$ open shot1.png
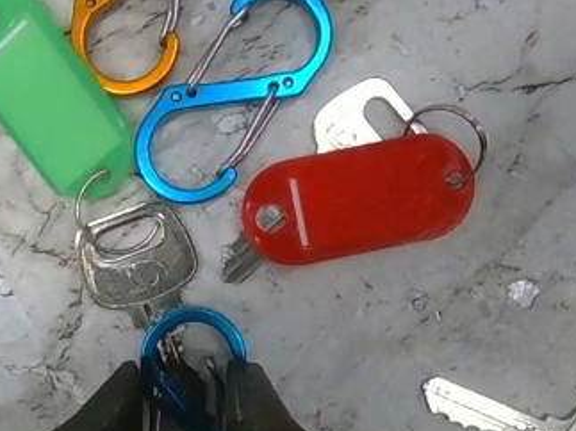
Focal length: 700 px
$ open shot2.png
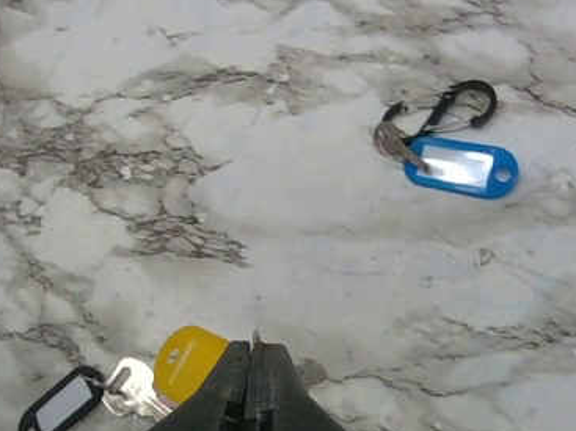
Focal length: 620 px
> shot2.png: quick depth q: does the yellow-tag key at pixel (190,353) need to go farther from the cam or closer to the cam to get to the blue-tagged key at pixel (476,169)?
Farther
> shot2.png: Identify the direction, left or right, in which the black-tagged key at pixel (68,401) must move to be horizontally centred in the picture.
Right
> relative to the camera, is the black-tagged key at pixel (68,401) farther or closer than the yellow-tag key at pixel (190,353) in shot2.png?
Farther
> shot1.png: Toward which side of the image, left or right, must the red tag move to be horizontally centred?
Left
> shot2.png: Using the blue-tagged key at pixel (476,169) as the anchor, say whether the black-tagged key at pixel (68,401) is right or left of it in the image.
Left
